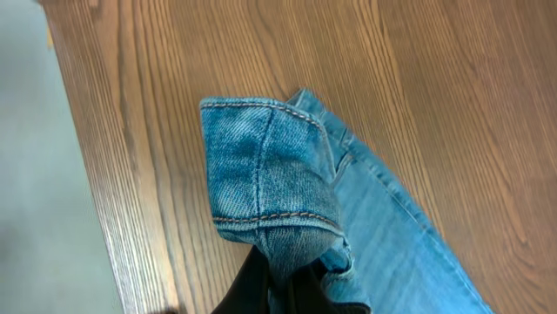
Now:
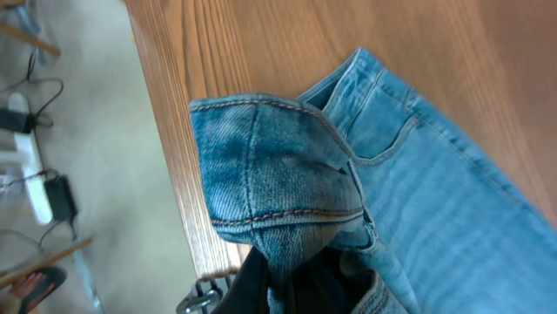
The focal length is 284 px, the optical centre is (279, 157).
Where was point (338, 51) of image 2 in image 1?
[283, 90]
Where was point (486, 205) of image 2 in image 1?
[402, 232]
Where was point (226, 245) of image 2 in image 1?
[163, 284]
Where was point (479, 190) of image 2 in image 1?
[397, 220]
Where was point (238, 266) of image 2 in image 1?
[175, 306]
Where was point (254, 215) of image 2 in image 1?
moved
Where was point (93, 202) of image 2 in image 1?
out of view
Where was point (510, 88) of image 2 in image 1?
[419, 135]
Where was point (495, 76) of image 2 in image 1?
[409, 124]
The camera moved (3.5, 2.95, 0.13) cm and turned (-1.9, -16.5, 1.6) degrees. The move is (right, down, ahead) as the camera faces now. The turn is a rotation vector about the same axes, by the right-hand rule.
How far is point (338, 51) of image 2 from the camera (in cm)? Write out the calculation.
Same point in image 1: (283, 90)
Lens distortion: small
With the camera's turn undone = (283, 90) rotated by (1.9, 16.5, -1.6) degrees = (366, 75)
Shift in x = 366 - 338 = 28 px
Pixels from centre = 366 - 279 = 87 px
Depth = (focal length * move right - pixels from centre * move ahead) / shift = (284 * 3.5 - 87 * 0.13) / 28 = (994 - 11.31) / 28 = 982.69 / 28 = 35.1 cm
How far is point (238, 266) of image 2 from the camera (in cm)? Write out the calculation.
Same point in image 1: (175, 306)
Lens distortion: small
With the camera's turn undone = (175, 306) rotated by (1.9, 16.5, -1.6) degrees = (266, 288)
Shift in x = 266 - 238 = 28 px
Pixels from centre = 266 - 279 = -13 px
Depth = (focal length * move right - pixels from centre * move ahead) / shift = (284 * 3.5 - (-13) * 0.13) / 28 = (994 - (-1.69)) / 28 = 995.69 / 28 = 35.6 cm
